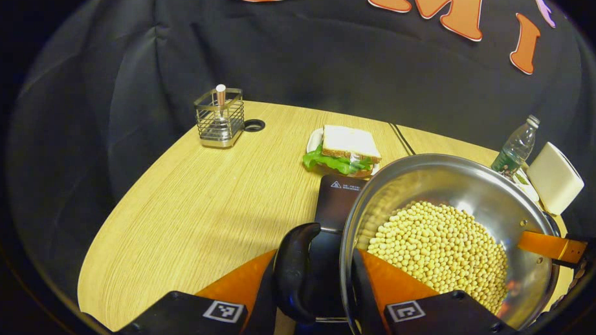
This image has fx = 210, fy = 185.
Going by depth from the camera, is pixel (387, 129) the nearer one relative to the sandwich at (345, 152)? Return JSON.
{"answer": false}
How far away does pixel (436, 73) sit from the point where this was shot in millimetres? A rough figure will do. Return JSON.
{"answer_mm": 401}
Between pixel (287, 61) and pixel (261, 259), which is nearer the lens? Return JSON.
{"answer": "pixel (261, 259)"}
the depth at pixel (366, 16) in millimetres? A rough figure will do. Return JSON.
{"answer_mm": 353}
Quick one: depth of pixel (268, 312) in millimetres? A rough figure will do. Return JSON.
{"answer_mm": 68}
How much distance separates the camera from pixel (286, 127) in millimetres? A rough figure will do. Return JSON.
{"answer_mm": 507}
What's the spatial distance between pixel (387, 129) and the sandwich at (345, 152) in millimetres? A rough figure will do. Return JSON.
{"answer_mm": 292}
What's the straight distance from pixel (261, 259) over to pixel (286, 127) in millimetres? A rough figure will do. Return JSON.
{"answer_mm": 429}
